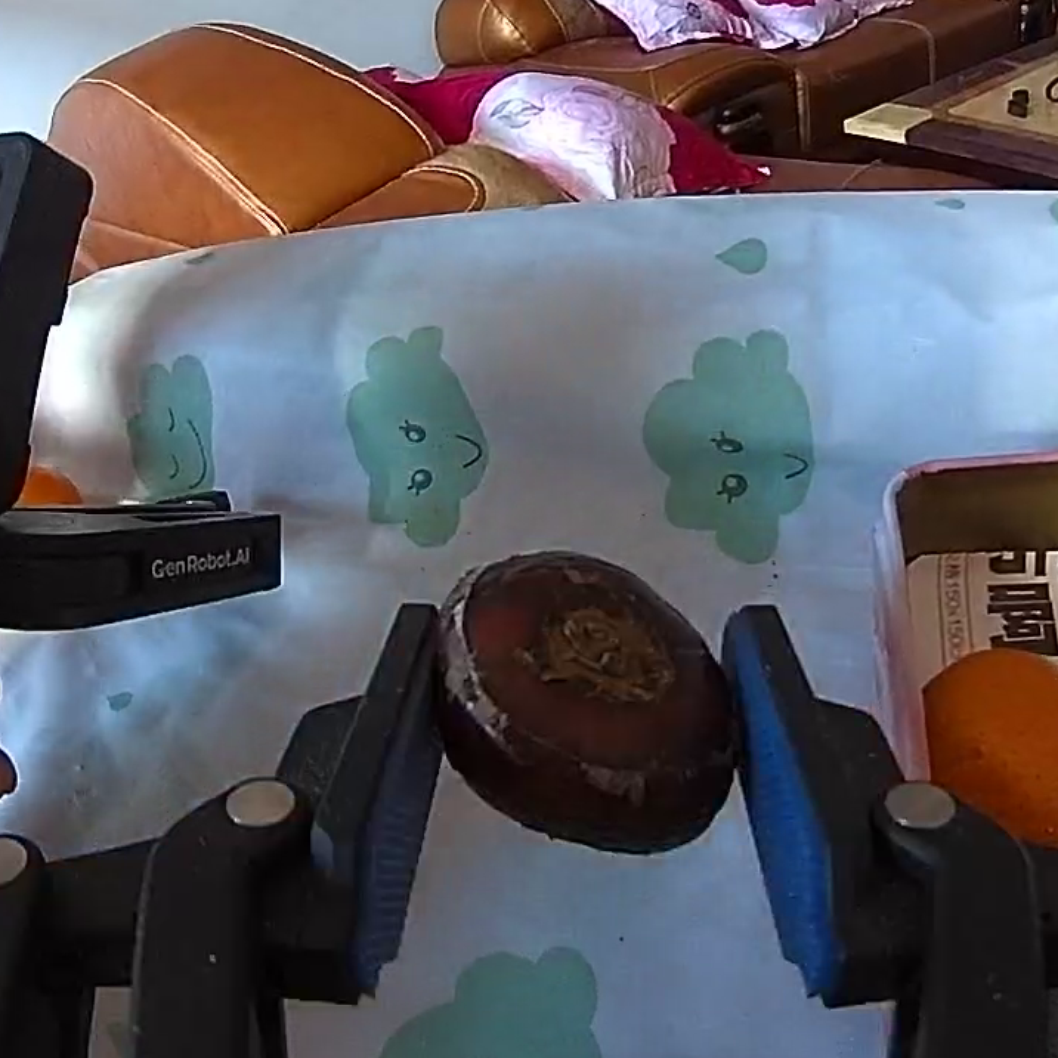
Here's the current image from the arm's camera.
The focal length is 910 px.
How much jaw opening does the dark brown fruit at (582,696) require? Give it in cm. No need to be exact. Answer: 3 centimeters
Who's farther from the camera here, the orange at (1026,743) or the dark brown fruit at (582,696)? Answer: the orange
